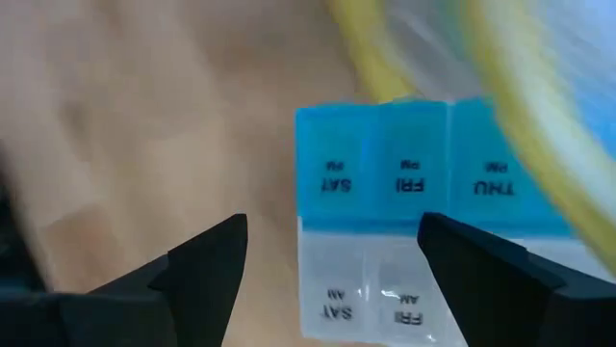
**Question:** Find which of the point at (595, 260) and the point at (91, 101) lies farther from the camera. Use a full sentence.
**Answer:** Of the two, the point at (595, 260) and the point at (91, 101), the farther is the point at (91, 101).

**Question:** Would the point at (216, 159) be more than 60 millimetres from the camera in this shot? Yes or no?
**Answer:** yes

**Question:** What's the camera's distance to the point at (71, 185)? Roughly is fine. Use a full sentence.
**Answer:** In this image, the depth of the point at (71, 185) is roughly 168 millimetres.

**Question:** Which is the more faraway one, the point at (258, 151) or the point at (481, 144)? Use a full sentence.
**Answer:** Comparing the point at (258, 151) with the point at (481, 144), the object at greater depth is the point at (258, 151).

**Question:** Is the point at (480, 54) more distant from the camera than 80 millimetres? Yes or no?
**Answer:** yes

